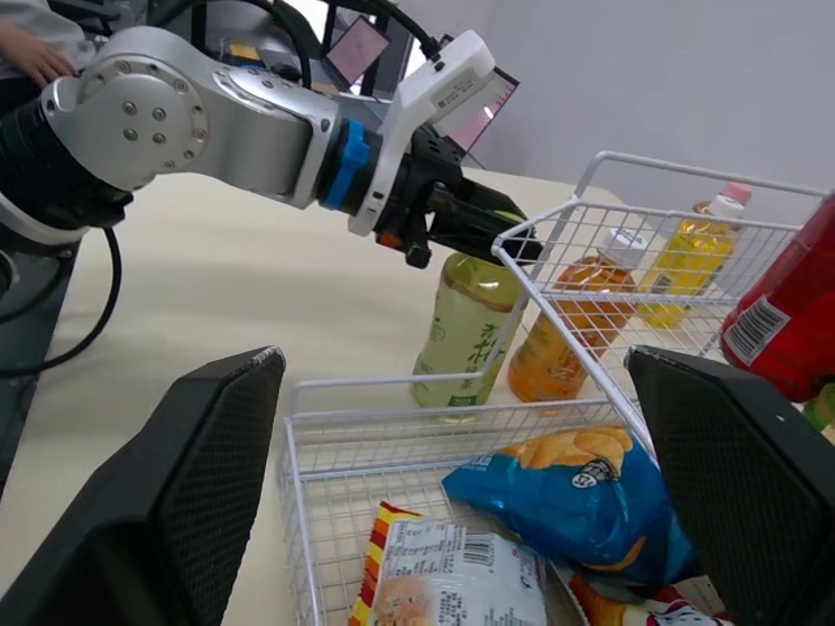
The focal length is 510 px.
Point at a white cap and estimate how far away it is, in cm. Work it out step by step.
Pixel: (621, 247)
Edges: (604, 235), (641, 256)
Size in the image = sqrt((641 - 604)^2 + (256 - 235)^2) = 43 px
Actual size ≈ 2.8 cm
Depth = focal length * actual size / size in the image = 510 * 2.8 / 43 = 33.2 cm
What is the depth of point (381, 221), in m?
0.29
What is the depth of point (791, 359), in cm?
22.6
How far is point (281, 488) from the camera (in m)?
0.31
